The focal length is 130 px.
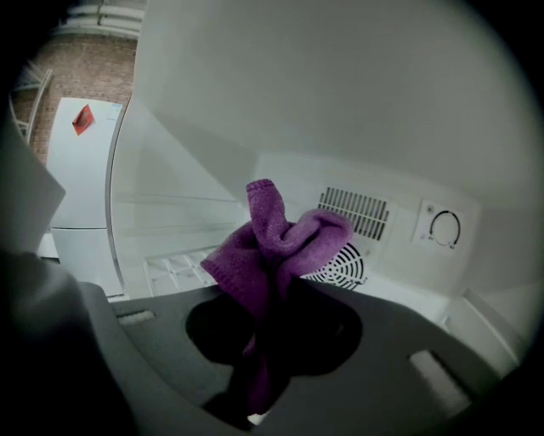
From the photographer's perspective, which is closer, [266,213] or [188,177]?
[266,213]

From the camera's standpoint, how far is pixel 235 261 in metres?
0.075

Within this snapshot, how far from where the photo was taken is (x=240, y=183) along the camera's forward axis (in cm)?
21.2

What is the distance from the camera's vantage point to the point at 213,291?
6.1 centimetres

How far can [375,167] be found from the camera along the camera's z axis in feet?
0.358

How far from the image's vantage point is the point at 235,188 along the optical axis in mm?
208

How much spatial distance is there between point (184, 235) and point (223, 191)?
0.294 ft

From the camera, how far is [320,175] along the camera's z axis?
14.5 cm

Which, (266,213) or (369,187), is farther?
(369,187)

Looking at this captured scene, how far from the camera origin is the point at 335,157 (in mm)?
131

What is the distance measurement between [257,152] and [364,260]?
0.212 metres

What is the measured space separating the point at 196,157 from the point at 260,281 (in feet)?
0.558

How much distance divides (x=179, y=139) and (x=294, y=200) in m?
0.166

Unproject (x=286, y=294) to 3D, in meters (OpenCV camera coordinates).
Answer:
(0.008, 0.057, 0.082)

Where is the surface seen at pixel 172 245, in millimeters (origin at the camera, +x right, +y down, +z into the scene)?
(-147, 44, 150)

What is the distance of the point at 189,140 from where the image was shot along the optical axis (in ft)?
0.429

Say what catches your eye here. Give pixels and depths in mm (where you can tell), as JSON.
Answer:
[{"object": "vent grille", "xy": [352, 213], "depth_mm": 126}, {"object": "purple cloth", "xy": [276, 248], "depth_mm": 81}, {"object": "dial", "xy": [444, 227]}]

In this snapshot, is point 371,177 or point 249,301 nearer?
point 249,301
